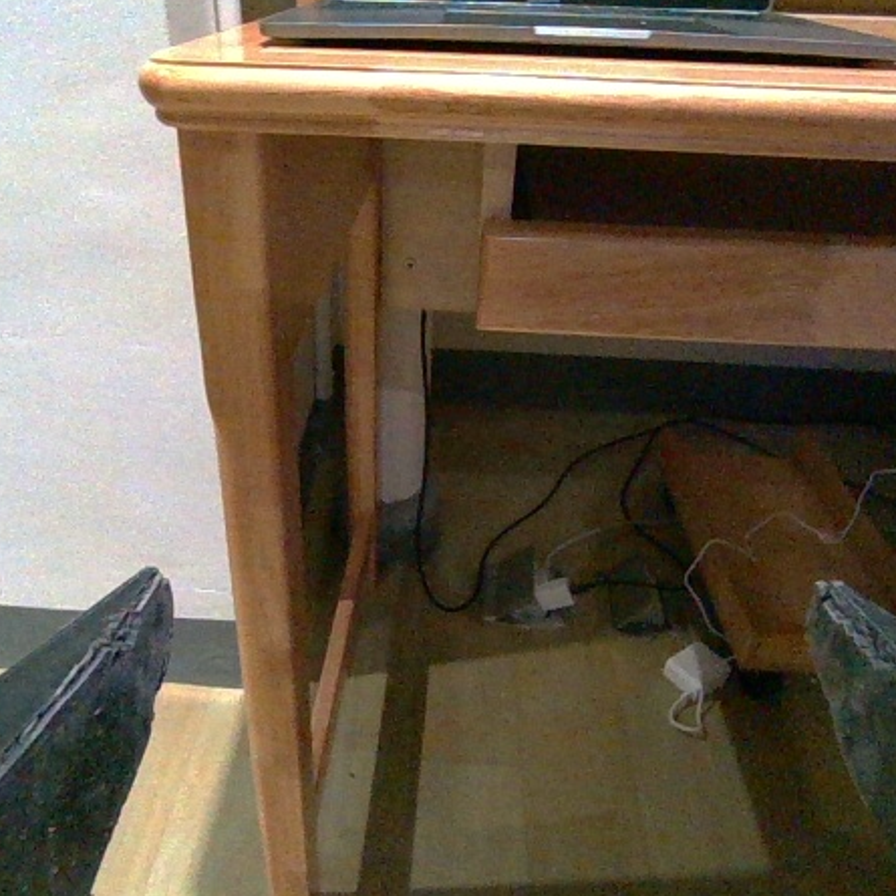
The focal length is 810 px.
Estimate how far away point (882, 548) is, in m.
1.086
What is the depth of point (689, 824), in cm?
82.9
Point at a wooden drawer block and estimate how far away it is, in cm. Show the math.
Location: (554, 278)
Edge pixels: (769, 343), (774, 234)
Size in pixels = sqrt((774 - 769)**2 + (343 - 234)**2) = 109 px
Actual size ~ 4.7 cm
Distance = focal length * actual size / size in pixels = 810 * 4.7 / 109 = 34.9 cm
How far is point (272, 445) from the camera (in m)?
0.427
